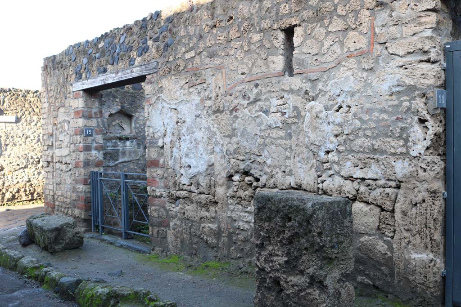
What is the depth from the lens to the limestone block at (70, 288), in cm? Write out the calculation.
Opposite edges: (74, 277), (63, 299)
True size across the view ≈ 23.0 cm
Apparent size = sqrt((74 - 63)^2 + (299 - 277)^2) = 25 px
Focal length ≈ 430 px
Distance from the camera = focal length * true size / apparent size = 430 * 23.0 / 25 = 395.6 cm
